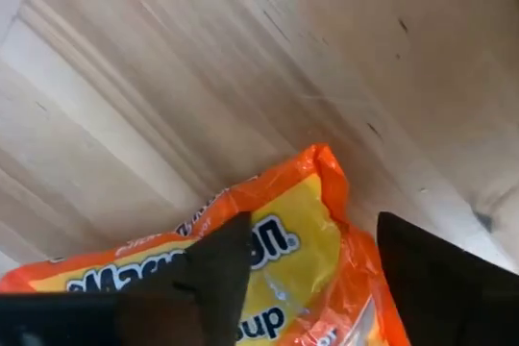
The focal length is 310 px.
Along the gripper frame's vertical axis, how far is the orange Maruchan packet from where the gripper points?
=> Down by 1.6cm.
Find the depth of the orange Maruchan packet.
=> 9.7cm.
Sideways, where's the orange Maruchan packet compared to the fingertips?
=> Left by 0.1cm.
